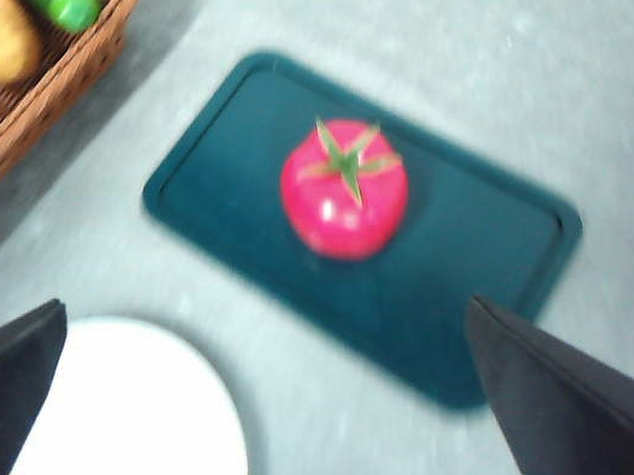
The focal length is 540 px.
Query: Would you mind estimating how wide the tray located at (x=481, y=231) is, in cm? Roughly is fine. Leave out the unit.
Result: 15
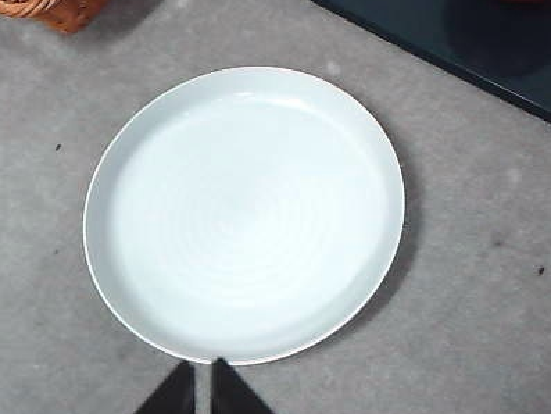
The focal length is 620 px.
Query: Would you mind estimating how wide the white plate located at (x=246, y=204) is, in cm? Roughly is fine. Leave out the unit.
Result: 18
